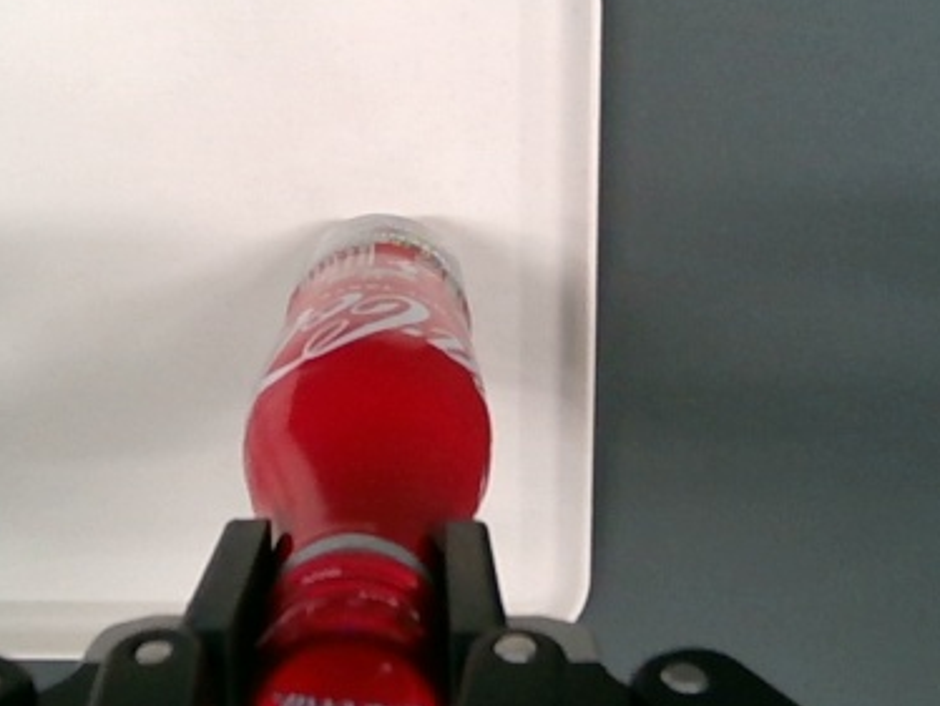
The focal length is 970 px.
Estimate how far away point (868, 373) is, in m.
0.338
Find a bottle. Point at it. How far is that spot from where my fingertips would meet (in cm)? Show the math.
Where the fingertips would meet: pixel (345, 575), depth ≈ 15.5 cm
Bottle: pixel (370, 418), depth ≈ 17.6 cm
Forward = object depth − fingertip depth = 17.6 − 15.5 = 2.1 cm
Right of the fingertips ≈ 0.3 cm
Down from the fingertips ≈ -2.1 cm
Straight-line distance = √(forward² + right² + down²) = √(2.1² + 0.3² + (-2.1)²) = 3.0 cm
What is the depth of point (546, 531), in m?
0.350
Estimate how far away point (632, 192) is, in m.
0.324
